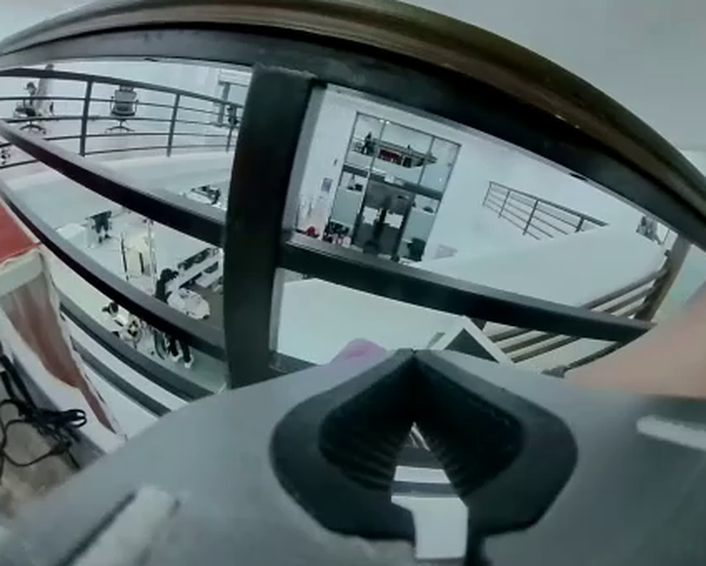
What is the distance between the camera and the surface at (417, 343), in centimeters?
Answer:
215cm
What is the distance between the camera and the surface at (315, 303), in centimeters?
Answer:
217cm
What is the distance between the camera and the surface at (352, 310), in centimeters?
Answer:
213cm
